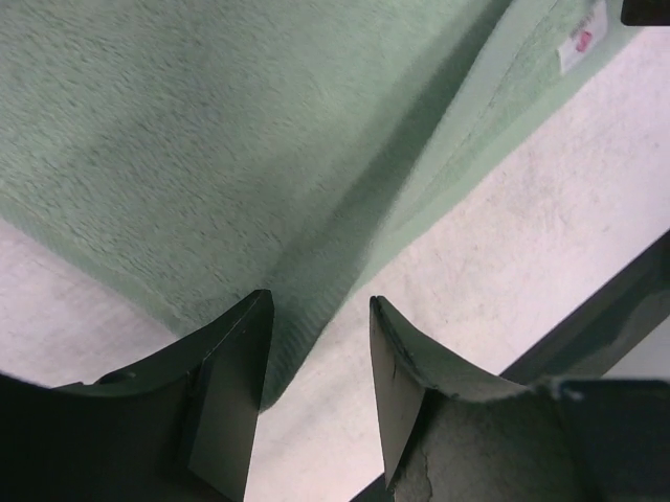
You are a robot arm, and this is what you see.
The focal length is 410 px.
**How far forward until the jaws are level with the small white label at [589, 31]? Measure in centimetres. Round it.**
11 cm

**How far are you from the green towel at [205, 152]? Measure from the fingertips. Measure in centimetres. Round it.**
6 cm

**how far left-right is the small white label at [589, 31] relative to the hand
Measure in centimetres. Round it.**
Right: 12 cm

